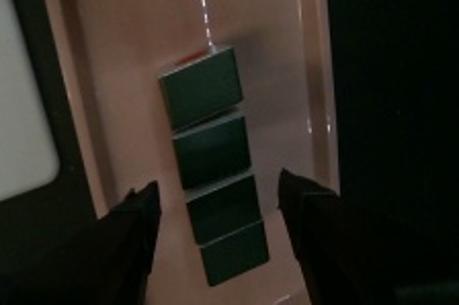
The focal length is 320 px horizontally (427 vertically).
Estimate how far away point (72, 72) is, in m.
0.168
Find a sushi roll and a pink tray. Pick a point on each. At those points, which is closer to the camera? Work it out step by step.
Sushi roll: at (214, 170), depth: about 15.8 cm
Pink tray: at (105, 99), depth: about 18.1 cm
Comparison: 15.8 < 18.1
Closer: sushi roll
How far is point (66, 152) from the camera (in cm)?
18.3
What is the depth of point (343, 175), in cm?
22.2
